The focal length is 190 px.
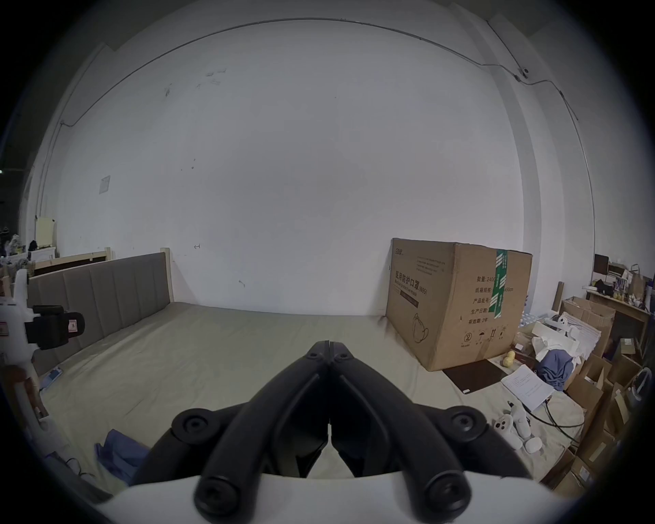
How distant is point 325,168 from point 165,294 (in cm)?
135.5

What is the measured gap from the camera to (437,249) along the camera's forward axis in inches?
26.00

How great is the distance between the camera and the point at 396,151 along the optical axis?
1.073m

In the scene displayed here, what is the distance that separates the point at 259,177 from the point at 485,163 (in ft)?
5.657

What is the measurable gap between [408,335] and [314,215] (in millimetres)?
826

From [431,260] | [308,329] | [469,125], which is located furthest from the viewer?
[469,125]

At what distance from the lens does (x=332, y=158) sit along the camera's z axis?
1.067 meters

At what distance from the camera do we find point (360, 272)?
1172mm

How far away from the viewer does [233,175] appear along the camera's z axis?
1.048 m

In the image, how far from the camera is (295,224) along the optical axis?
1.114 metres

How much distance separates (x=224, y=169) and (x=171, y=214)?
19.92 inches

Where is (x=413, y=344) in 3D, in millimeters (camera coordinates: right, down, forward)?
(389, 366, 767)

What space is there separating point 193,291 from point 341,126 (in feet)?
4.841

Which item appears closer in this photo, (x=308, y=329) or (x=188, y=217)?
(x=308, y=329)

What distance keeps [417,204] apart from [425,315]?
2.429 ft

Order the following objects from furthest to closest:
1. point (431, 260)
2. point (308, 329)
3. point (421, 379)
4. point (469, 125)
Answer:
point (469, 125)
point (308, 329)
point (431, 260)
point (421, 379)

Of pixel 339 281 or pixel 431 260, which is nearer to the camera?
pixel 431 260

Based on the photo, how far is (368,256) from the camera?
45.72 inches

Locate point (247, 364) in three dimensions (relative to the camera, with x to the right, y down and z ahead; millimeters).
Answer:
(-294, 378, 618)

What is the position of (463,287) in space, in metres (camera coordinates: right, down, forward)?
(0.471, 0.085, 0.562)

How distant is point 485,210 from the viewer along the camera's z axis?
1.147 metres

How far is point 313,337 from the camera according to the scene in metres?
0.878

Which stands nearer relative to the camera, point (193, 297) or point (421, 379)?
point (421, 379)
